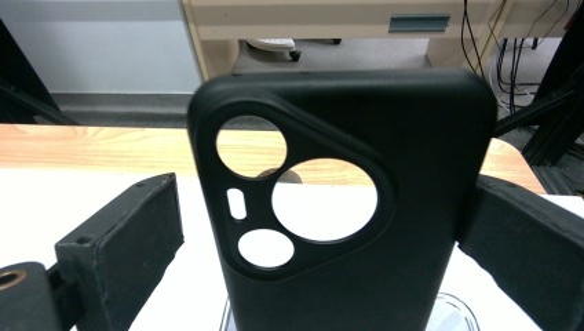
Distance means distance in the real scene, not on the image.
How much is the distance from the spot at pixel <141, 221> to the spot at pixel <33, 47>? Say it as you would aloud.
one hundred seventy-seven centimetres
Who's closer to the camera, the spot at pixel <141, 221> or the black phone case seen at <345, 207>?
the spot at pixel <141, 221>
Say which is more distant from the camera: the spot at pixel <536, 35> or the spot at pixel <199, 219>.
the spot at pixel <536, 35>
Distance of the spot at pixel <178, 146> from the lens? Say it as you would aloud.
thirty-four centimetres
